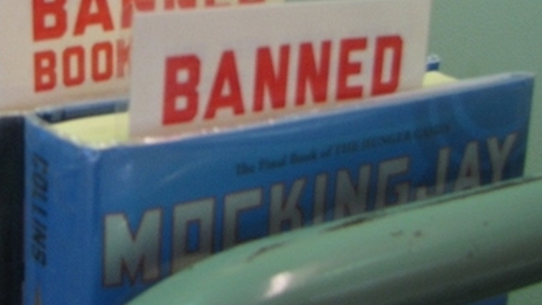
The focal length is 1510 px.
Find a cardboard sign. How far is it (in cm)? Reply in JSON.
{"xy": [271, 58], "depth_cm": 44.4}
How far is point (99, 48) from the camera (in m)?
0.48
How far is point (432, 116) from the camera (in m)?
0.47
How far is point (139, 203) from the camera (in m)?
0.42
